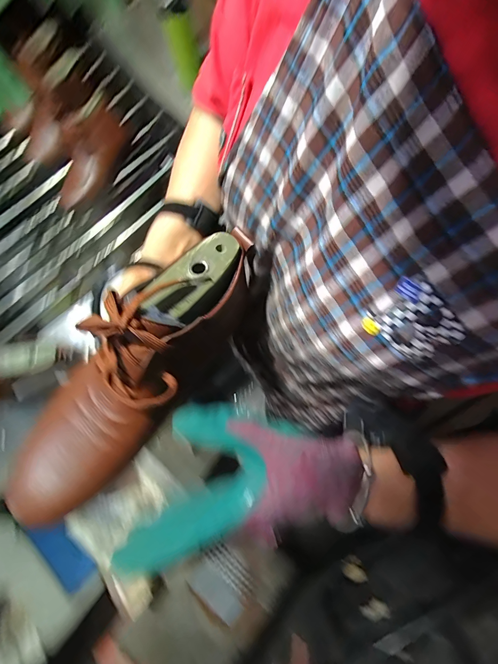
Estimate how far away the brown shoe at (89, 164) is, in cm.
79.3
